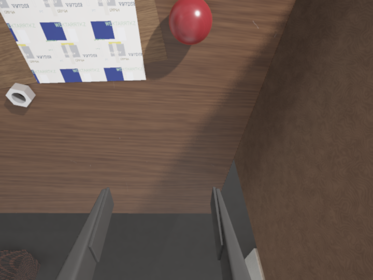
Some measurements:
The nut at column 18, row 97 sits 46 centimeters from the camera.
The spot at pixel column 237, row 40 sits 41 centimeters from the camera.
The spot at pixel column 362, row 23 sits 41 centimeters from the camera.
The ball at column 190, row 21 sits 32 centimeters from the camera.
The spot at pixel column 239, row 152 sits 102 centimeters from the camera.
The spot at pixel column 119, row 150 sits 60 centimeters from the camera.
